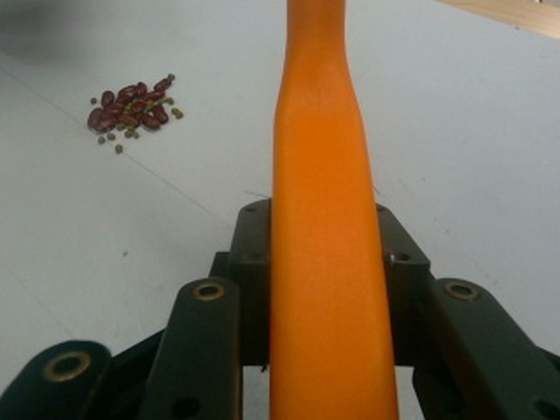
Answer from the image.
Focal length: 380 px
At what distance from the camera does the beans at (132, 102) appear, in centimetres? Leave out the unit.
27.0
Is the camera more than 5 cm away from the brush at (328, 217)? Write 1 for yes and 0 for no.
1
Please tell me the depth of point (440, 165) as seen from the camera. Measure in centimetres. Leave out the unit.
23.9
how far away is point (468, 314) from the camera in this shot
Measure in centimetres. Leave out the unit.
6.6
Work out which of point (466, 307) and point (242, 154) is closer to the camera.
point (466, 307)
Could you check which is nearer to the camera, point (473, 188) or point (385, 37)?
point (473, 188)
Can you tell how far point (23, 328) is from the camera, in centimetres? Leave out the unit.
18.2
